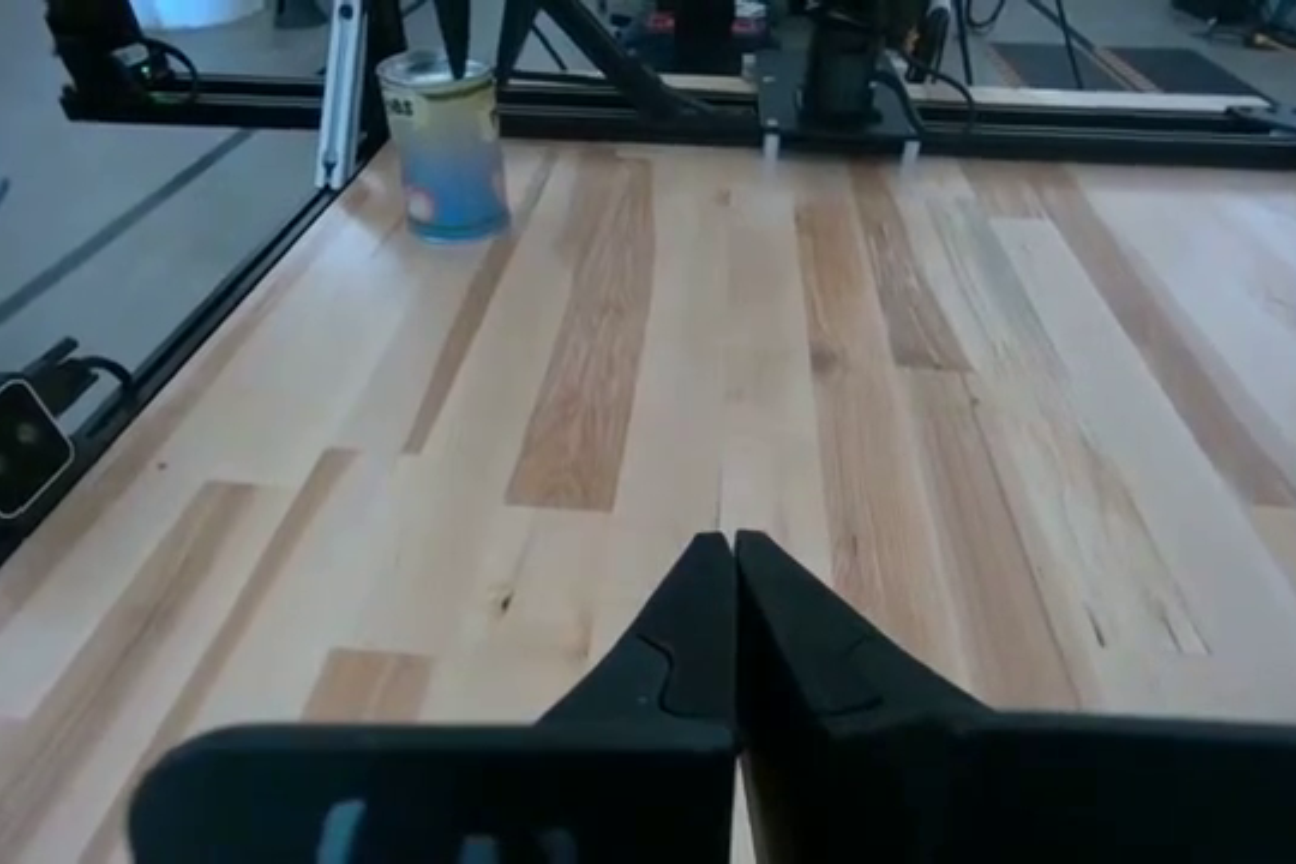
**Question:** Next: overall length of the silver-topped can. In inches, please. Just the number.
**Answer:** 4.3

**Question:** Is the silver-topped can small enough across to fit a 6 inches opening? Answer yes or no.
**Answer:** yes

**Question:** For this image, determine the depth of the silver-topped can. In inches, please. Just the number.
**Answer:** 17.1

